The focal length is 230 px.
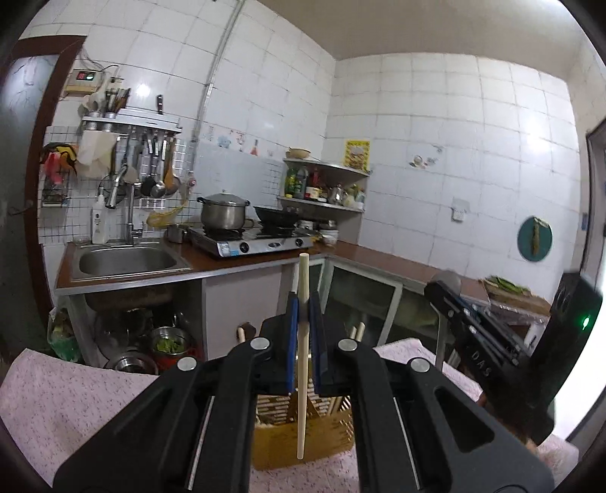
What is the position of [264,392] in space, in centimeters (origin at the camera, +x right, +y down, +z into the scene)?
(-1.3, 5.0, 6.6)

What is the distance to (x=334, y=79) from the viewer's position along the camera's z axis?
208.9 centimetres

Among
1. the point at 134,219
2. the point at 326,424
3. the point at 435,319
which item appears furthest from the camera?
the point at 435,319

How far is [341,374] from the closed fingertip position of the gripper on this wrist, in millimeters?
63

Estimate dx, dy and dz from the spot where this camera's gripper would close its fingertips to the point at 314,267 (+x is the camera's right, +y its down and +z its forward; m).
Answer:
(0.080, 0.136, 1.392)

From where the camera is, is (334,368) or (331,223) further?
(331,223)

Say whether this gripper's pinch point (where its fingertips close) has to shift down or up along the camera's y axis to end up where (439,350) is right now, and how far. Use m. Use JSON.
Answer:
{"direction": "down", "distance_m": 0.069}

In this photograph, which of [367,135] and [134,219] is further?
[367,135]

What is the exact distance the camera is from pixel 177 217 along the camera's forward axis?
4.147 ft

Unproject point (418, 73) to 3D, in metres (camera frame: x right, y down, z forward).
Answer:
(1.070, -1.554, 1.542)

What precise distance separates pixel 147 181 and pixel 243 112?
856 millimetres

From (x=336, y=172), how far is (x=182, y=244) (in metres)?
1.41

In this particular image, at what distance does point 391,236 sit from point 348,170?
0.66m

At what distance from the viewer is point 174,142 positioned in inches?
42.23

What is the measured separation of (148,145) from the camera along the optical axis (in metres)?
0.96

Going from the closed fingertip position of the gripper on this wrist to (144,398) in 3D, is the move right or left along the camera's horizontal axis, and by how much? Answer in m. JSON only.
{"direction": "left", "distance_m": 0.048}

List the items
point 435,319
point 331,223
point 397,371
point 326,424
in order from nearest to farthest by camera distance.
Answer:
point 397,371, point 326,424, point 435,319, point 331,223

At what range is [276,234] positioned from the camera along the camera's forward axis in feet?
4.65

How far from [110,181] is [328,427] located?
4.314 ft

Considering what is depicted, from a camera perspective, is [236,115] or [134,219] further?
[236,115]

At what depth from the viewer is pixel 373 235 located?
197.2 cm

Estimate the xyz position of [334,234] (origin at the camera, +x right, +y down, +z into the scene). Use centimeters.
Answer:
(27.9, -6.6, 203.4)

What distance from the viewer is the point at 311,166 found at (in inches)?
73.62

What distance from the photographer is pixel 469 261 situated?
4.819 feet

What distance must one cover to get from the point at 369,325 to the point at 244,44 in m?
2.19

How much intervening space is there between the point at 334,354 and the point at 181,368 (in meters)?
0.06

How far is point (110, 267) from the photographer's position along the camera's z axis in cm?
70.2
